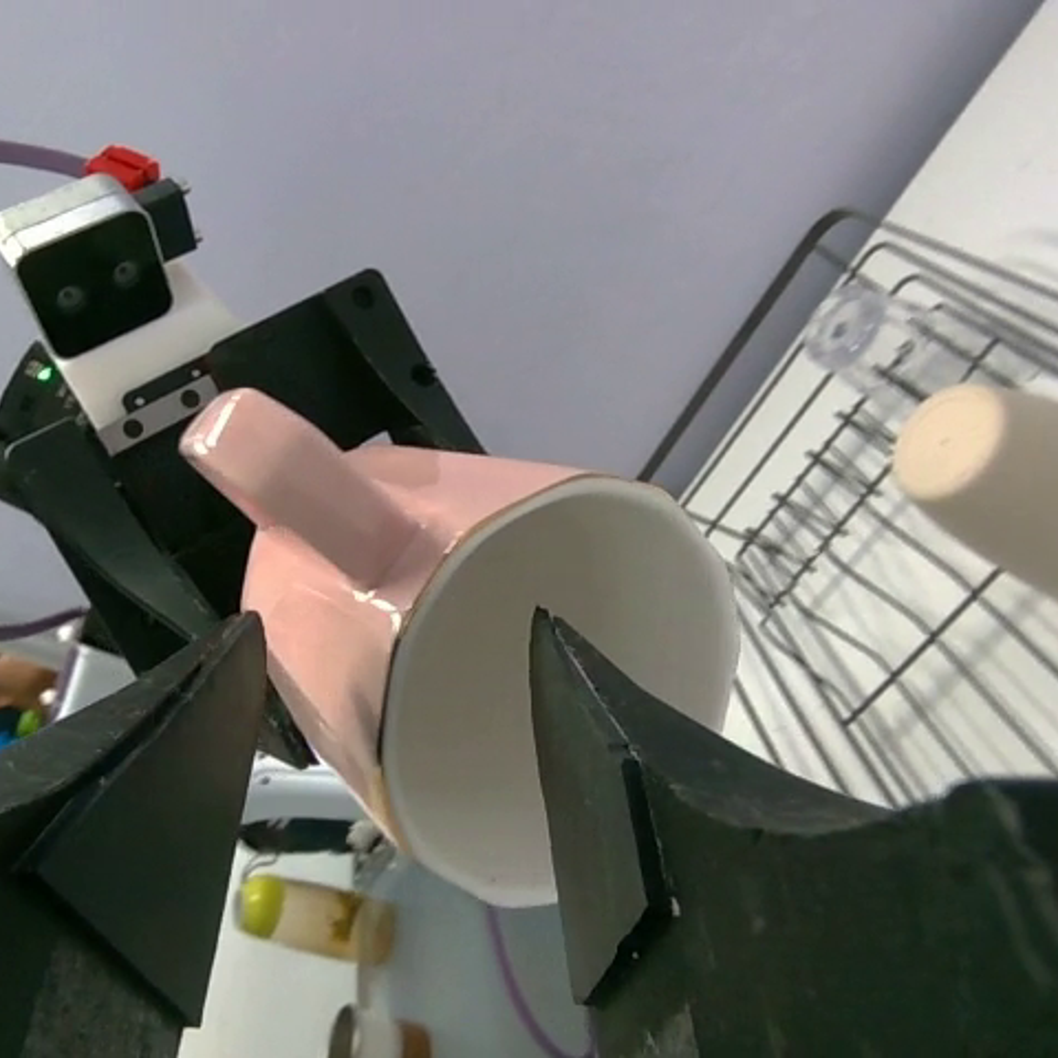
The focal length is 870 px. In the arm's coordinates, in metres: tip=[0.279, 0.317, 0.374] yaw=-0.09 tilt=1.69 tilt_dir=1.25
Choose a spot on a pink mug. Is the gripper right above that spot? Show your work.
Pink mug: pixel (404, 563)
Spot straight below the gripper: (394, 631)
Error right in the image ≈ 0.013 m
Error up in the image ≈ 0.002 m
Image right, in the arm's axes = (cos(yaw), sin(yaw)) = (cos(-0.09), sin(-0.09)) = (0.996, -0.090)
Image up, in the arm's axes = (-sin(yaw), cos(yaw)) = (0.090, 0.996)
Move = error right × image right + error up × image up = 0.013 × (0.996, -0.090) + 0.002 × (0.090, 0.996) = (0.013, 0.001) m
New position = tip + move = (0.279, 0.317) + (0.013, 0.001) = (0.292, 0.318) m
Distance to move = √(0.013² + 0.001²) = 0.013 m
Lined up (within 0.02 m)? 0.013 < 0.02, so yes
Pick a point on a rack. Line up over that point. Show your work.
Rack: pixel (904, 673)
Spot straight below the gripper: (394, 631)
Error right in the image ≈ -0.090 m (measured in the arm's xy plane; from this camera angle, the point appears right of the landing spot)
Error up in the image ≈ 0.240 m (measured in the arm's xy plane; from this camera angle, the point appears below the landing spot)
Image right, in the arm's axes = (cos(yaw), sin(yaw)) = (cos(-0.09), sin(-0.09)) = (0.996, -0.090)
Image up, in the arm's axes = (-sin(yaw), cos(yaw)) = (0.090, 0.996)
Move = error right × image right + error up × image up = -0.090 × (0.996, -0.090) + 0.240 × (0.090, 0.996) = (-0.068, 0.247) m
New position = tip + move = (0.279, 0.317) + (-0.068, 0.247) = (0.211, 0.564) m
Distance to move = √((-0.068)² + 0.247²) = 0.256 m
Lined up before moving (within 0.02 m)? 0.256 ≥ 0.02, so no
